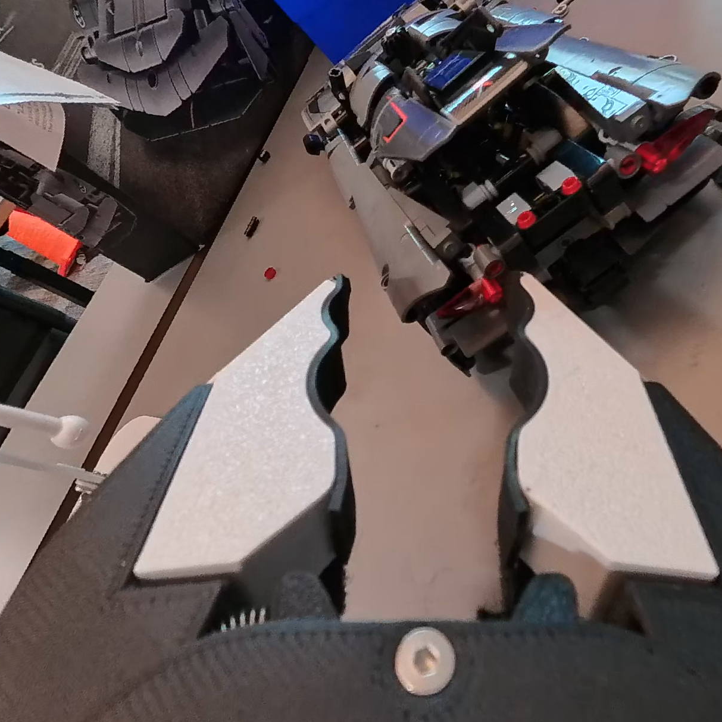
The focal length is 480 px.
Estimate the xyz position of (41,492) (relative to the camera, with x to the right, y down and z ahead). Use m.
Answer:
(-0.219, 0.090, 0.388)

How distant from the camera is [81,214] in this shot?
385 mm

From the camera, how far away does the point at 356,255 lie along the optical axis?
28.2cm

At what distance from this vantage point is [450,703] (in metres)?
0.048

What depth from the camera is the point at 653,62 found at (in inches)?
4.97

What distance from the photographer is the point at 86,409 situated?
1.339 ft

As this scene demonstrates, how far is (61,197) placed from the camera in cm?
37.1

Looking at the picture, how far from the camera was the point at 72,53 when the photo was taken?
338 mm

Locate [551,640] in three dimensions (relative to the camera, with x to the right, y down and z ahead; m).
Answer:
(0.021, 0.029, 0.050)

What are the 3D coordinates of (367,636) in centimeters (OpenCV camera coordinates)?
(0.2, 2.9, 5.4)

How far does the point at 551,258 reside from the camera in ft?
0.479

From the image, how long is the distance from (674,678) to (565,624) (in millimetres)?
11

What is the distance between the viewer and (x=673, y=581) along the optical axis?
5.7 centimetres

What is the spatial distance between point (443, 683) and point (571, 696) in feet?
0.042
